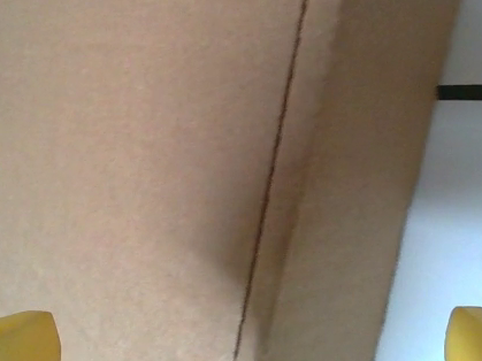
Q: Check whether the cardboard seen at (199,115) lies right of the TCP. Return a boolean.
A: False
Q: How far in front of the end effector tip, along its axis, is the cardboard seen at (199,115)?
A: That'd be 3.4 cm.
